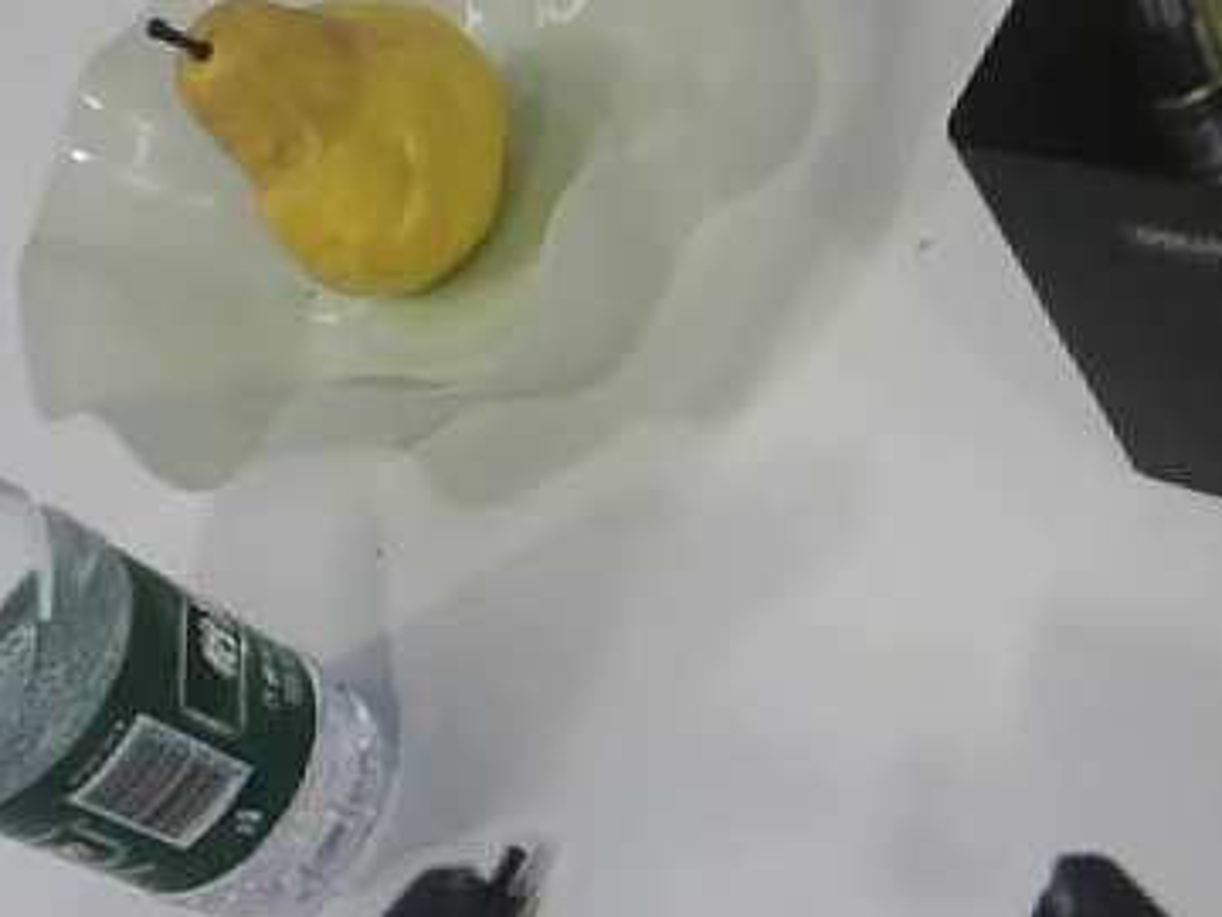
[request] How wide is the pear where the fingers would close on it? A rough figure will do.
[reply] 3 in
[request] Estimate depth: the pear. A rough figure will do.
[reply] 16 in
